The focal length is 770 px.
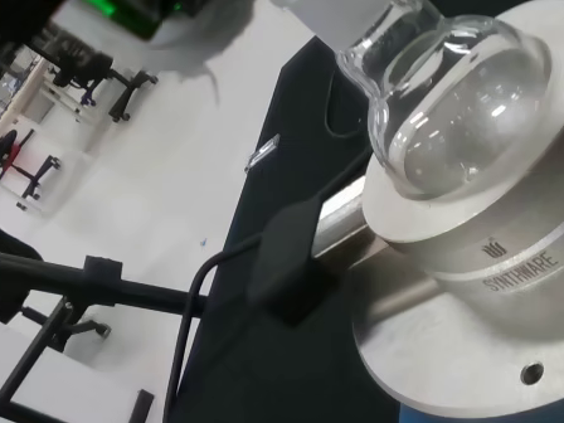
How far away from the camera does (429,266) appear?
20.2cm

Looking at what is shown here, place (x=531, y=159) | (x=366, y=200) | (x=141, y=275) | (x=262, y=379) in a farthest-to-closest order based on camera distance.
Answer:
(x=141, y=275) > (x=262, y=379) > (x=366, y=200) > (x=531, y=159)

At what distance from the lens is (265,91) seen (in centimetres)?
326.6

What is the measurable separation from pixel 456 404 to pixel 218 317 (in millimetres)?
392

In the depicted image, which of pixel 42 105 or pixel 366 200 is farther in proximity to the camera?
pixel 42 105

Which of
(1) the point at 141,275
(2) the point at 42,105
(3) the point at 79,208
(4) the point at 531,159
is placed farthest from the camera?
(2) the point at 42,105

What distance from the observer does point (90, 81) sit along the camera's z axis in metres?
5.92

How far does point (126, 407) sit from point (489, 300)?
229.2 centimetres

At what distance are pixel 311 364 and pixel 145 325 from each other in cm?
245.6

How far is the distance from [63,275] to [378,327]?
0.42 meters

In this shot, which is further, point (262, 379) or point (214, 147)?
point (214, 147)

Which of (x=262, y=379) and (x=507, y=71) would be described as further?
(x=262, y=379)

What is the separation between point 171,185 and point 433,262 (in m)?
3.42

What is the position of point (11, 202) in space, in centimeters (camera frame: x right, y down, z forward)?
(-209.5, -7.2, 602.0)

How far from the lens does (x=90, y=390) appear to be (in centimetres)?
229.8

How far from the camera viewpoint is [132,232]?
362.8 centimetres

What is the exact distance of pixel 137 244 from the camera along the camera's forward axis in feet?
11.26

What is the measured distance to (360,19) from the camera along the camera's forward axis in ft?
0.62

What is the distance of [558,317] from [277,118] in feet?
1.84

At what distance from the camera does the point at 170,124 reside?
4292 mm

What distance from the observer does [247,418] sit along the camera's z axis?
45.1cm

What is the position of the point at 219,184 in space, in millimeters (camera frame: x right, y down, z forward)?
(-246, -107, 3029)

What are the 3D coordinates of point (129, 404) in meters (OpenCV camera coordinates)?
(-0.469, 0.595, 2.357)
